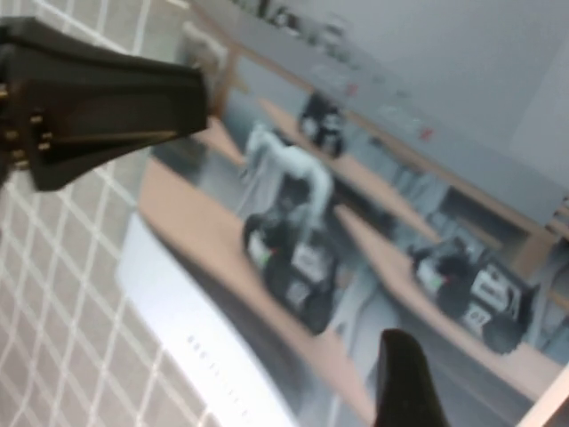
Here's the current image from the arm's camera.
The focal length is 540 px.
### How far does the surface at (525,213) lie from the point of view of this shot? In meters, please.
0.152 m

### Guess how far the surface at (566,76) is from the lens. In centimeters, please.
14.4 cm

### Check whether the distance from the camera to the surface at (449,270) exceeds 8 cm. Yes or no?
yes

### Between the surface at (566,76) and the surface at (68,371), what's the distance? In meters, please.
0.378 m

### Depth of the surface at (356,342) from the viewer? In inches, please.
7.5 in

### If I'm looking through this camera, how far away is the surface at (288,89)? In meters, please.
0.212 m

